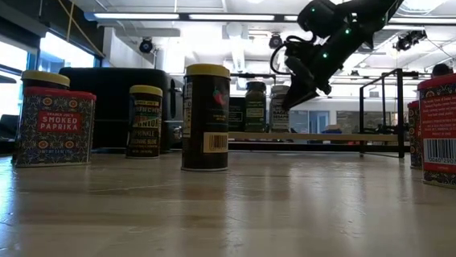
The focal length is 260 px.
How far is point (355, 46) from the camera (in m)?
0.498
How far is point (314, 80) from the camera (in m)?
0.471
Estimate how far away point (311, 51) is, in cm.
52.1
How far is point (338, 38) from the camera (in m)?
0.497
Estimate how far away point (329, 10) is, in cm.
51.6
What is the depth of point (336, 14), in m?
0.508
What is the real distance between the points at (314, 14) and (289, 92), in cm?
16.0
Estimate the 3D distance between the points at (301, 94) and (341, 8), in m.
0.176
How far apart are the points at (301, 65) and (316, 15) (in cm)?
13.1
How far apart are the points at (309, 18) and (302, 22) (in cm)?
2.2
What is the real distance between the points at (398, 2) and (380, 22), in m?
0.044
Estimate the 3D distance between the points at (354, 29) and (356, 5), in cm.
4.1
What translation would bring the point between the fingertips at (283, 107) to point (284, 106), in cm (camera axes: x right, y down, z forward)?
0.1, -0.2, -1.0
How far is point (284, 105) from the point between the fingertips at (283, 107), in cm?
1.0
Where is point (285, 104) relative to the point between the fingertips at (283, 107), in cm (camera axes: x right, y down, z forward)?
0.2, -0.7, -1.2
